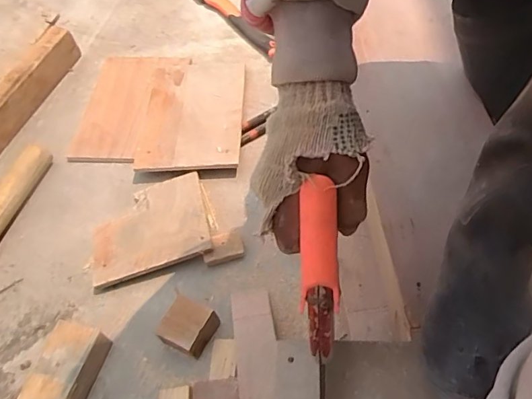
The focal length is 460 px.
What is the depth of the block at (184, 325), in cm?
70.1
